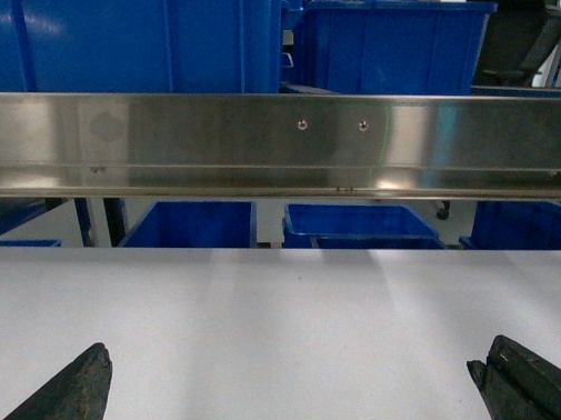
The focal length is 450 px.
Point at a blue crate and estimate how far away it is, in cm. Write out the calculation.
Pixel: (377, 42)
Edges: (294, 38), (479, 49)
Size in pixels = √((479 − 294)² + (49 − 38)²) = 185 px
True size ≈ 34.9 cm
Depth = focal length × true size ÷ size in pixels = 450 × 34.9 ÷ 185 = 84.9 cm
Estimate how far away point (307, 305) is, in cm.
44.3
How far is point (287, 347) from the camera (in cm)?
39.1
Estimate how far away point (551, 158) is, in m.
0.44
